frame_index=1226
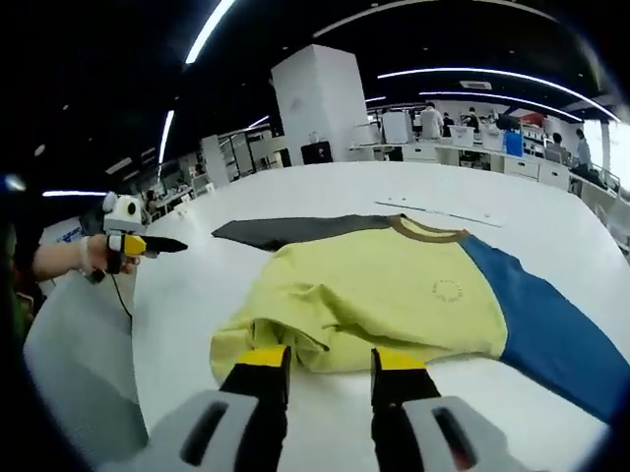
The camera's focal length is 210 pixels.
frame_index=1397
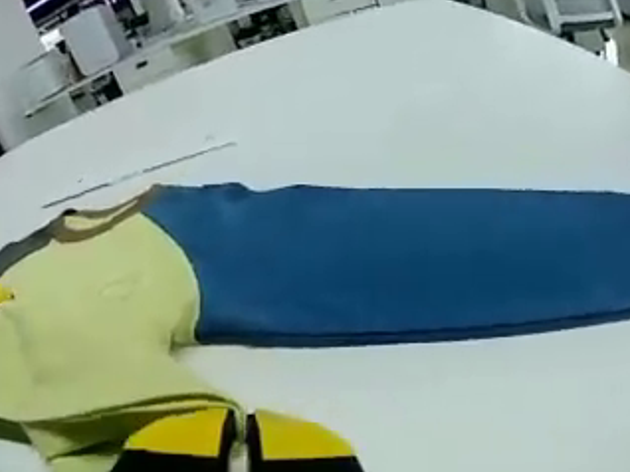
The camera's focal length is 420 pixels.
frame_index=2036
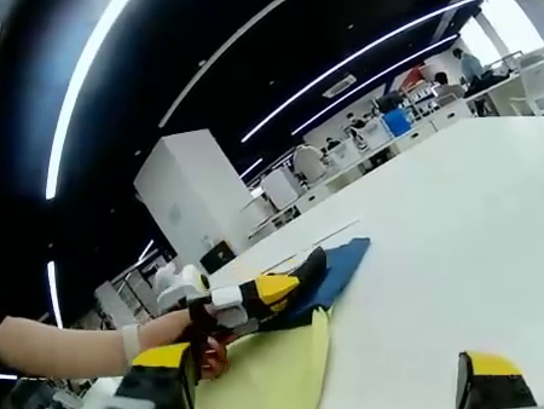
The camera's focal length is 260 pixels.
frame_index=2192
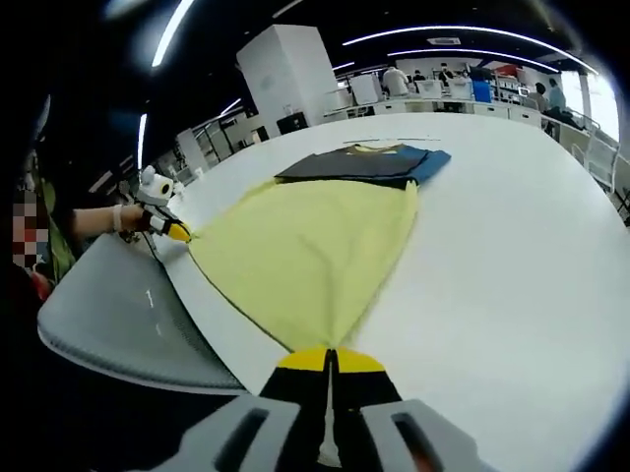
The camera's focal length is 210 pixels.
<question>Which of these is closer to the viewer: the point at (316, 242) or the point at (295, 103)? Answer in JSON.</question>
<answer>{"answer": "point at (316, 242)"}</answer>
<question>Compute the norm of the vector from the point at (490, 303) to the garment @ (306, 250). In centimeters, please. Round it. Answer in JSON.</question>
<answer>{"answer_cm": 17}</answer>
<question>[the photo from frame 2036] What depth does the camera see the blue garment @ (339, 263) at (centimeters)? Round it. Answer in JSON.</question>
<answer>{"answer_cm": 32}</answer>
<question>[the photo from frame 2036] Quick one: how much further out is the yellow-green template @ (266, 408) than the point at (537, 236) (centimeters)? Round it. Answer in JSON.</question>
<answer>{"answer_cm": 5}</answer>
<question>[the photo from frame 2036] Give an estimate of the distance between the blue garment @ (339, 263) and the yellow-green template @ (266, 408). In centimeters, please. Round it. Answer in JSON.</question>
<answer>{"answer_cm": 21}</answer>
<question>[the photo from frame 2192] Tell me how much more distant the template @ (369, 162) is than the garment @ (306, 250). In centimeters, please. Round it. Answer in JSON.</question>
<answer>{"answer_cm": 14}</answer>
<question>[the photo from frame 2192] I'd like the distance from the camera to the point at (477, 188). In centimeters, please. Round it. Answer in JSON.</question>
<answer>{"answer_cm": 21}</answer>
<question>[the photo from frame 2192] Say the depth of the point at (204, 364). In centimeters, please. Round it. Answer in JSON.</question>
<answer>{"answer_cm": 13}</answer>
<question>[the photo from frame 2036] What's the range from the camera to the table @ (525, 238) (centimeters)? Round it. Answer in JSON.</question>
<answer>{"answer_cm": 11}</answer>
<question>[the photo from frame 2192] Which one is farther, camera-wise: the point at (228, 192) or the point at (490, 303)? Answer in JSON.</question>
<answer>{"answer": "point at (228, 192)"}</answer>
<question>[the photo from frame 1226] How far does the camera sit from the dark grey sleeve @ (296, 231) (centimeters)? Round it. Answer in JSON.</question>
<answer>{"answer_cm": 40}</answer>
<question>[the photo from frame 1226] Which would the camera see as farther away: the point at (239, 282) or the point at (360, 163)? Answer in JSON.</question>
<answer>{"answer": "point at (360, 163)"}</answer>
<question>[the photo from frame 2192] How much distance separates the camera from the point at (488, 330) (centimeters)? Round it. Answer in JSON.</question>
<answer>{"answer_cm": 10}</answer>
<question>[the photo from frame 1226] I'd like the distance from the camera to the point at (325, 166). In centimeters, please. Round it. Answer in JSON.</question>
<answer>{"answer_cm": 115}</answer>
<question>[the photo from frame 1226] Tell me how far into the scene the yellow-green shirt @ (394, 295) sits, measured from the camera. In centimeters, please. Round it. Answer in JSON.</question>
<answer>{"answer_cm": 20}</answer>
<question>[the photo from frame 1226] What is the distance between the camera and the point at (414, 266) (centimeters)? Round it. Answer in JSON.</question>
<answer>{"answer_cm": 24}</answer>
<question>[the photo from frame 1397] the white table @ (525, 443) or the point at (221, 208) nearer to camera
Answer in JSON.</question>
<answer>{"answer": "white table @ (525, 443)"}</answer>
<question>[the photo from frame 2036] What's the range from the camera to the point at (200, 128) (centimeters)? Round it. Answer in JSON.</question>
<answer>{"answer_cm": 372}</answer>
